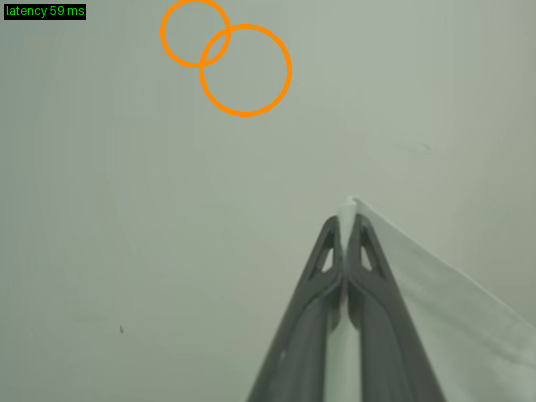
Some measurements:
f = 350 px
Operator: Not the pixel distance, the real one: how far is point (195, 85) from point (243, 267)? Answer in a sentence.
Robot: The vector from point (195, 85) to point (243, 267) has a length of 8.9 in.
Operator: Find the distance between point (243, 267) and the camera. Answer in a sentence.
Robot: From the viewpoint of this photo, point (243, 267) is 18.1 in away.
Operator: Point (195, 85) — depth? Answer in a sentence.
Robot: The camera sees point (195, 85) at a depth of 16.7 in.
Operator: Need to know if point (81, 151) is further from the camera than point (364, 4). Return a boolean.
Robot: False
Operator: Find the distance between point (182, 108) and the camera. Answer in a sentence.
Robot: In this image, the depth of point (182, 108) is roughly 16.6 in.
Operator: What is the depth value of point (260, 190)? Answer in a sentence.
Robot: The z-distance from the camera to point (260, 190) is 18.1 in.
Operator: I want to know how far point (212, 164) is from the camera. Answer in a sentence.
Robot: Looking through the camera, point (212, 164) is about 17.2 in away.
